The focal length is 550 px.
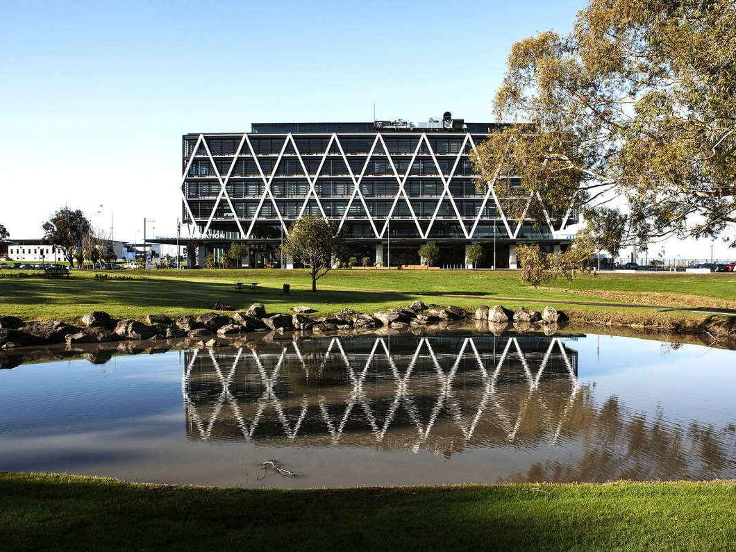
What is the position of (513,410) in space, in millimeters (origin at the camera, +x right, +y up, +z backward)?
(3217, -2980, -12202)

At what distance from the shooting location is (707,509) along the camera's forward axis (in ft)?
19.5

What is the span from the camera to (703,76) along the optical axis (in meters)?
16.1

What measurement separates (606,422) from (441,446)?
3916 millimetres

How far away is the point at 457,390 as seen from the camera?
46.6 feet

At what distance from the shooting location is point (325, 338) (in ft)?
80.7

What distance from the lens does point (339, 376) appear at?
15.9 meters

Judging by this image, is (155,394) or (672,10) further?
(672,10)

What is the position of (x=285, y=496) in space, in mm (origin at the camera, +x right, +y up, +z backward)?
(-1007, -2684, -6750)

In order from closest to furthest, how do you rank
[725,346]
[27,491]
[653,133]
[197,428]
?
[27,491], [197,428], [653,133], [725,346]

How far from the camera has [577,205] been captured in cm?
2478

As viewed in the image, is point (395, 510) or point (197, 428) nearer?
point (395, 510)

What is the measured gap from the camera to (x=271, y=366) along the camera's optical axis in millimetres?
17423

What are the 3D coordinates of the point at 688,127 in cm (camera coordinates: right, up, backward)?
(940, 435, -1611)

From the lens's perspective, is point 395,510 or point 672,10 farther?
point 672,10

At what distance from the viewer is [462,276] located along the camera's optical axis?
220 feet

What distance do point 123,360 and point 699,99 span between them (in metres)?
19.7

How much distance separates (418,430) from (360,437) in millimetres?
1202

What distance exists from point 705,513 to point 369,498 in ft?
12.1

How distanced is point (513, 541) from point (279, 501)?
2729mm

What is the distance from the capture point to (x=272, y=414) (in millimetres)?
11774

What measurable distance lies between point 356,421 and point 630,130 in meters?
14.0

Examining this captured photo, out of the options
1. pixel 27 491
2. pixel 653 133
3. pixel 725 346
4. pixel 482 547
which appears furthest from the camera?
pixel 725 346
